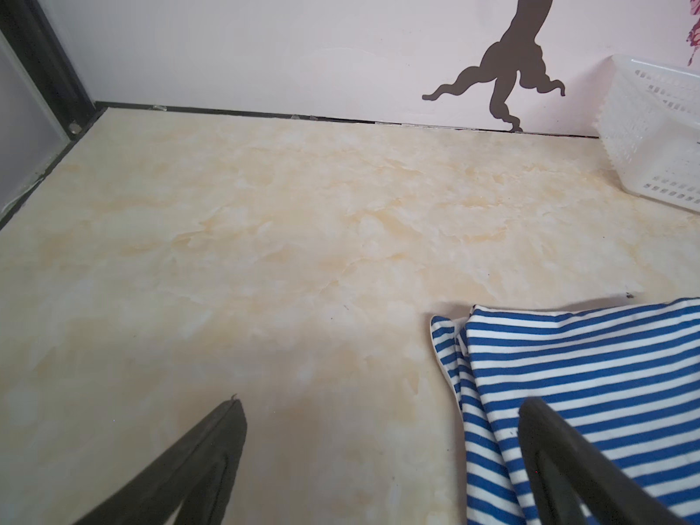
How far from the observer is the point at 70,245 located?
0.253 meters

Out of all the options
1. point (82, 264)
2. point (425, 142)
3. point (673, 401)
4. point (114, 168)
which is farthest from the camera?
point (425, 142)

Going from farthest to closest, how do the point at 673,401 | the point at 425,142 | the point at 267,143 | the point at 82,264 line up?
the point at 425,142 → the point at 267,143 → the point at 82,264 → the point at 673,401

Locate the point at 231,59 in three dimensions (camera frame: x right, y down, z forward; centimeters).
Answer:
(-15.2, -24.7, 39.0)

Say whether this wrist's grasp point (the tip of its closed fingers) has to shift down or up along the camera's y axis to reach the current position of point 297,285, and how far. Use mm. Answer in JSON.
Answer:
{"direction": "up", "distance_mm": 31}

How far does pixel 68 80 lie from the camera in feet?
1.242

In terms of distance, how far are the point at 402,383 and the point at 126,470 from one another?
157mm

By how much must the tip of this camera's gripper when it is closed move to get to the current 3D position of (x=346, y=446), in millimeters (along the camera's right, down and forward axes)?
(-9, 54, 82)

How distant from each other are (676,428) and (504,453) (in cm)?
12.6

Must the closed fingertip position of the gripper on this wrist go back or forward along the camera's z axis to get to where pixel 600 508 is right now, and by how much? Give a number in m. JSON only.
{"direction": "back", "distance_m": 0.036}

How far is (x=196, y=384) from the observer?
0.641 feet

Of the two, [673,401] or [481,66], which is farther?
[481,66]

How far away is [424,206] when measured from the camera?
322mm

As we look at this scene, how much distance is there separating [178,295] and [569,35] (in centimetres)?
60.0

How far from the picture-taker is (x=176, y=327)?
21.7cm

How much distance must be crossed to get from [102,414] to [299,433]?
0.361 feet

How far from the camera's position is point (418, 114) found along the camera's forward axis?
462mm

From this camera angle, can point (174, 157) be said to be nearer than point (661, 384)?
No

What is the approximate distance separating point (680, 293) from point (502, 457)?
0.278 metres

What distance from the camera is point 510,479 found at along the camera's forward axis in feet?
0.532

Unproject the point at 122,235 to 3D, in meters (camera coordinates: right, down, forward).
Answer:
(-0.187, -0.022, 0.264)

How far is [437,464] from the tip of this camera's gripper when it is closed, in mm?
111

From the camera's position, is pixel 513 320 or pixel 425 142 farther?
pixel 425 142

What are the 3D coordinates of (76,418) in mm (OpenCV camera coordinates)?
(-149, 80, 181)

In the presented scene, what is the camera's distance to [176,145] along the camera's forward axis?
35.2cm

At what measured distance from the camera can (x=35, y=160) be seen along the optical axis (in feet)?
1.078

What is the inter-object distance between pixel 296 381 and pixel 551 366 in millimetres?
180
